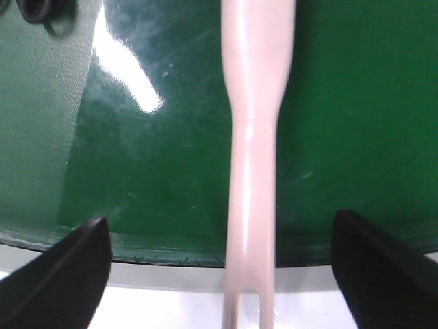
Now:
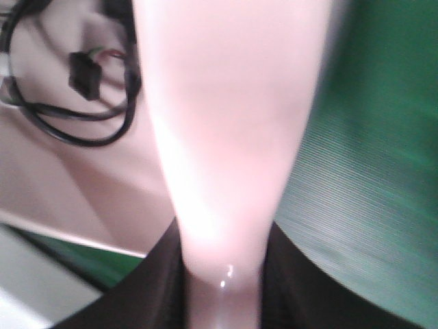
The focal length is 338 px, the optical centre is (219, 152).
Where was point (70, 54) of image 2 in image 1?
out of view
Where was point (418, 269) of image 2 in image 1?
[6, 87]
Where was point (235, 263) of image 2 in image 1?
moved
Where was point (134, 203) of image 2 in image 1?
out of view
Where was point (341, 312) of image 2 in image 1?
on the gripper
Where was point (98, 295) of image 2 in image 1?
out of view
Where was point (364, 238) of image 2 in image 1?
out of view
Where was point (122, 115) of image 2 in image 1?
out of view
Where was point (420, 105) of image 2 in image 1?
out of view
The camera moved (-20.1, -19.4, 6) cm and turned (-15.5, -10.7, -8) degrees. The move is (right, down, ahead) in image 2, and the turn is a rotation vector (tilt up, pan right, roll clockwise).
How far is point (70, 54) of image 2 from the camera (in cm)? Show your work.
Same point in image 1: out of view, so can't triangulate
Depth by eye ≈ 19.5 cm
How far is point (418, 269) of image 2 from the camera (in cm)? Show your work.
Same point in image 1: (6, 87)
Lens distortion: small
Without the rotation = (6, 87) rotated by (15.5, 10.7, 8) degrees = (87, -30)
Disparity in x = 87 - 418 = -331 px
Pixels from centre = 87 - 219 = -132 px
Depth = (focal length · move right - pixels from centre · move ahead) / disparity = (338 · (-20.1) - (-132) · 6) / (-331) = (-6793.8 - (-792)) / (-331) = -6001.8 / (-331) = 18.1 cm
